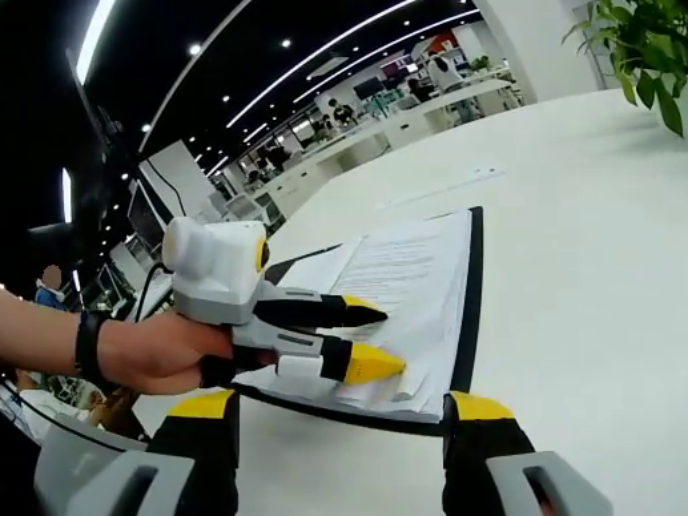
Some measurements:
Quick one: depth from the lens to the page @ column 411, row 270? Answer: 12.8in
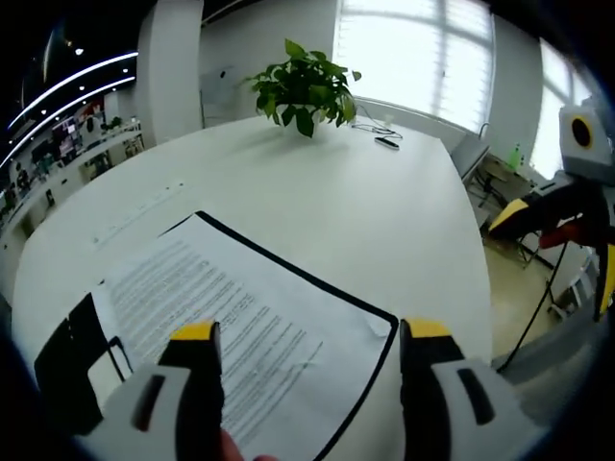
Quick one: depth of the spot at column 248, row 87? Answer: 86.0in
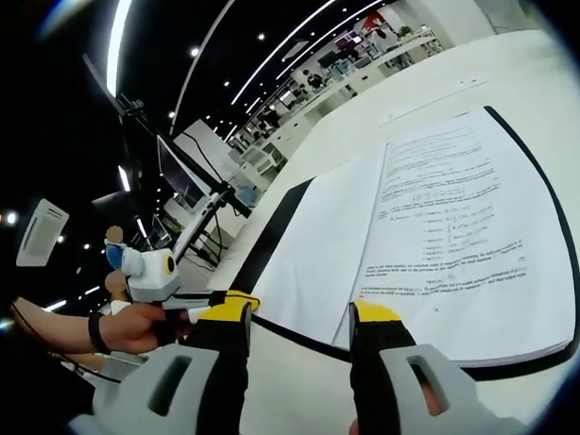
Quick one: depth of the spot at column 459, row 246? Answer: 4.1in
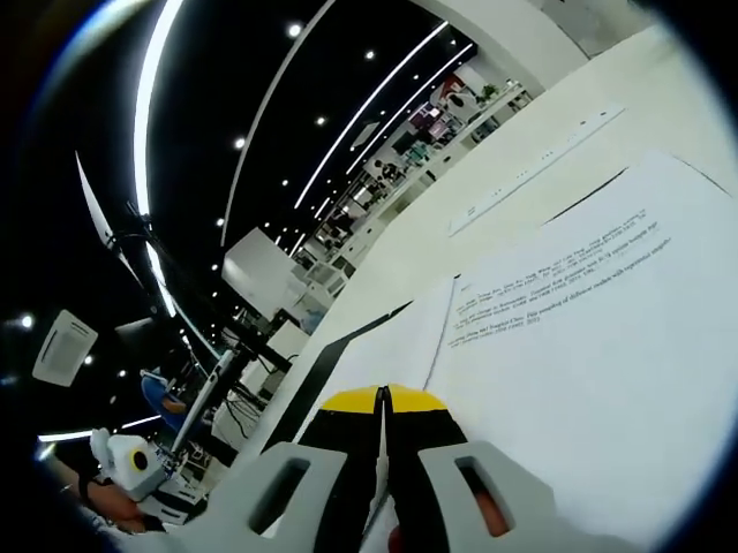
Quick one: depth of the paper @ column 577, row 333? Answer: 2.8in
